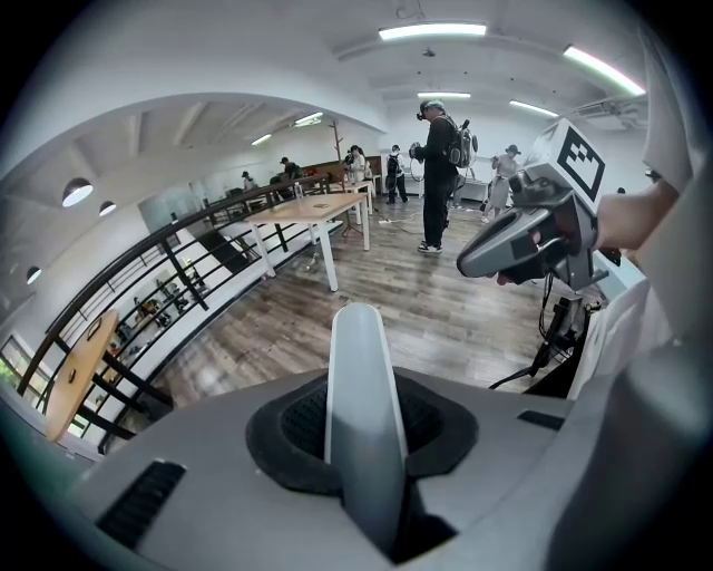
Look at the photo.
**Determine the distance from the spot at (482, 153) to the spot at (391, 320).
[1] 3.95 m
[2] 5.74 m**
2

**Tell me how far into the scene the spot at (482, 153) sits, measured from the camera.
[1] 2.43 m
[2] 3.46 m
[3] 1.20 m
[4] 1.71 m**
2

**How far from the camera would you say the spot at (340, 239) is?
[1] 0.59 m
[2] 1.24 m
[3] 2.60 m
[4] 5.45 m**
3

